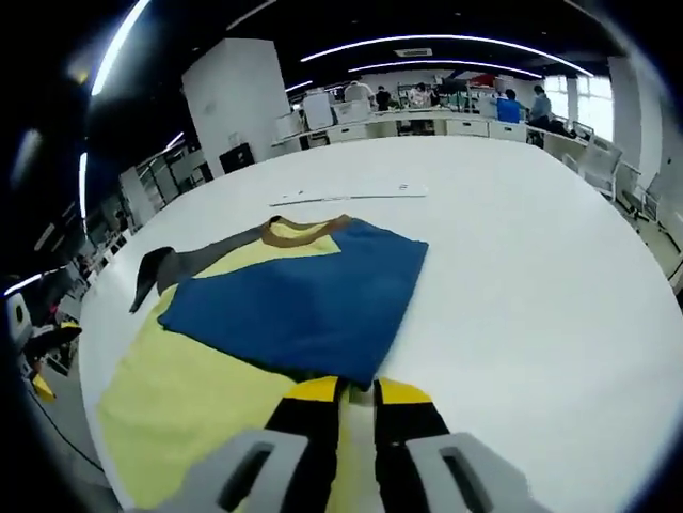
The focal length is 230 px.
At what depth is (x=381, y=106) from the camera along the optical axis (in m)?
4.110

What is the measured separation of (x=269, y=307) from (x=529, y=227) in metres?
0.307

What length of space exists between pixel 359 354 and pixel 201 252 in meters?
0.344

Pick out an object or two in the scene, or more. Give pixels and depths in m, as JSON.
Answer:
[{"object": "pale strip", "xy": [347, 196], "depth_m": 0.358}, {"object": "blue sleeve", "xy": [294, 305], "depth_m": 0.188}, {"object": "white desk", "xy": [534, 278], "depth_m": 0.157}]

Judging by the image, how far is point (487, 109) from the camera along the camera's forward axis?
1639 millimetres

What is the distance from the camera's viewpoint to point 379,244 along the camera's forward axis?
0.230 metres

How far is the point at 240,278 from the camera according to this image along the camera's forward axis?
236mm

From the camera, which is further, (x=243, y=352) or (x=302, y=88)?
(x=302, y=88)

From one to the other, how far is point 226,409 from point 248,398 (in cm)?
2.2

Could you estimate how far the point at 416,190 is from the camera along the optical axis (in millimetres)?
328

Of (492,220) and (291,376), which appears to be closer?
(291,376)

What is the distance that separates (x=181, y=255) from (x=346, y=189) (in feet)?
1.085

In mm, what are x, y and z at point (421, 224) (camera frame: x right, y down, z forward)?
(81, -59, 253)

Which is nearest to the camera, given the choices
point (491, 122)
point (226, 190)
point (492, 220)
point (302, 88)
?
point (492, 220)

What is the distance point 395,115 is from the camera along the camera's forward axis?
1951mm

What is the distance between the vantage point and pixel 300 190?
0.443m

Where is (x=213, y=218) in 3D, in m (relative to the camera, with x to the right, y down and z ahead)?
(-0.347, -0.141, 0.474)

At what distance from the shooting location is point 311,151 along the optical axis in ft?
2.793
